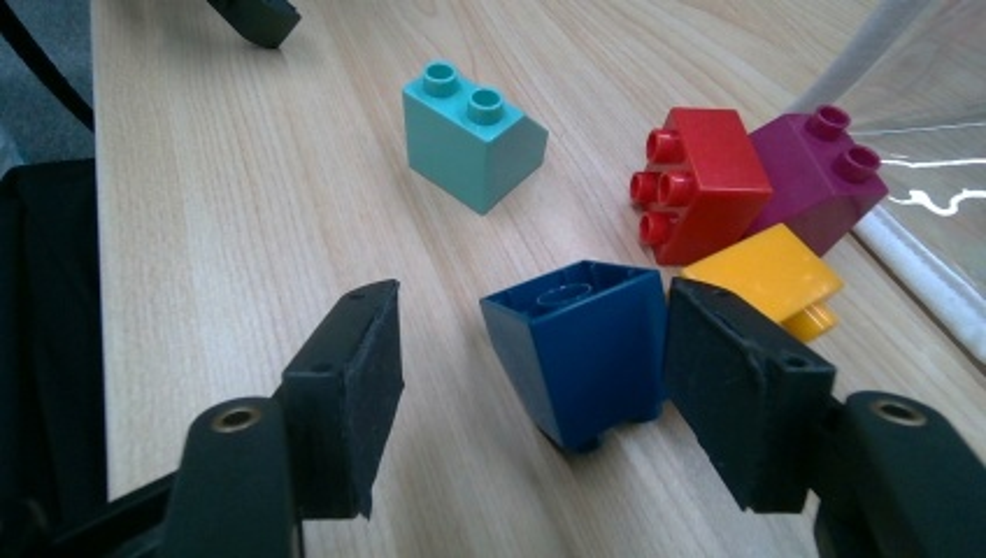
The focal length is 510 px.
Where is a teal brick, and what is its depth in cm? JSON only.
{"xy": [473, 133], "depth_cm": 13.1}
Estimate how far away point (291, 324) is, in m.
0.13
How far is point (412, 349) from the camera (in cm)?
12.8
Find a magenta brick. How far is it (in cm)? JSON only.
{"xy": [819, 175], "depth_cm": 13.2}
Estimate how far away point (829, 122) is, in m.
0.14
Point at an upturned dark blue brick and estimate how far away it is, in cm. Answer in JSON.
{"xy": [582, 349], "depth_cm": 10.3}
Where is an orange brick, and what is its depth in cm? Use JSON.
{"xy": [768, 280], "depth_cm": 10.8}
